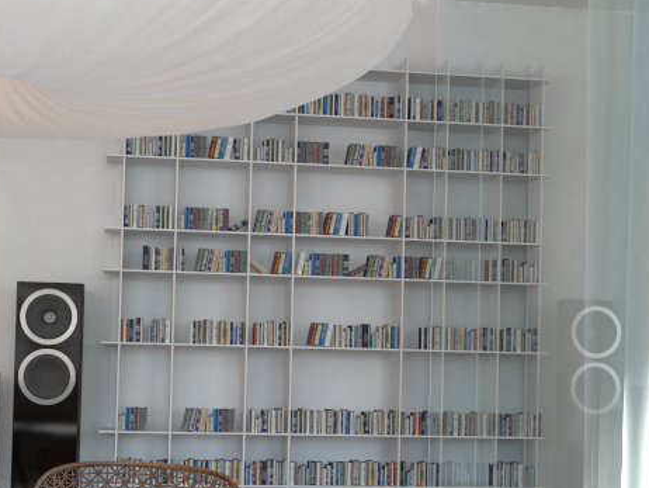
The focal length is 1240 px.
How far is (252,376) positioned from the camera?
19.2 feet

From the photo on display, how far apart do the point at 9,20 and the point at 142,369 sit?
4.20 meters

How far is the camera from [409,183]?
605 centimetres

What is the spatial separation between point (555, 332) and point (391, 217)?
127 inches

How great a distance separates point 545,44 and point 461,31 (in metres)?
0.76

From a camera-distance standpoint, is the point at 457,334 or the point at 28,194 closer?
the point at 457,334

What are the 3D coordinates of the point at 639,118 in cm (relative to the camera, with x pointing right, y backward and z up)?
(57, -225, 22)

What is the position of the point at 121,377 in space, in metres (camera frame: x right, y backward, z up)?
(-0.95, -5.76, -0.62)

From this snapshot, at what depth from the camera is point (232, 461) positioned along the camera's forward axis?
5.60 meters

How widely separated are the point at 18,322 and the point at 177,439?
940 mm

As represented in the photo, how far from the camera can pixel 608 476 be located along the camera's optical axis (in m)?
2.31

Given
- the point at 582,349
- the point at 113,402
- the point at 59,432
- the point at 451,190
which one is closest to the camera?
the point at 582,349

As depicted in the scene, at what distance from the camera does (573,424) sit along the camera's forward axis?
2503 millimetres

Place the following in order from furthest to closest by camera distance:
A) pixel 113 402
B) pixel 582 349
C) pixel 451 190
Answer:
1. pixel 113 402
2. pixel 451 190
3. pixel 582 349

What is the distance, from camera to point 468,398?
10.8 feet

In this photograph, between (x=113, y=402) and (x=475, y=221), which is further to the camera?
(x=113, y=402)

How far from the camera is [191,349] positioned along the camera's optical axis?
5.82 metres

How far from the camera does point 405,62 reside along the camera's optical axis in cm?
590

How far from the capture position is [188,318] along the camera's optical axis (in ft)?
19.1

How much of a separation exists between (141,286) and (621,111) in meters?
3.78

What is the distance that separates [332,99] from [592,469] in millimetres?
3653

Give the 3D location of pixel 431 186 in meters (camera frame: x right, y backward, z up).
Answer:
(0.52, -6.07, 0.28)

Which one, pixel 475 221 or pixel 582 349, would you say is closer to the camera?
pixel 582 349
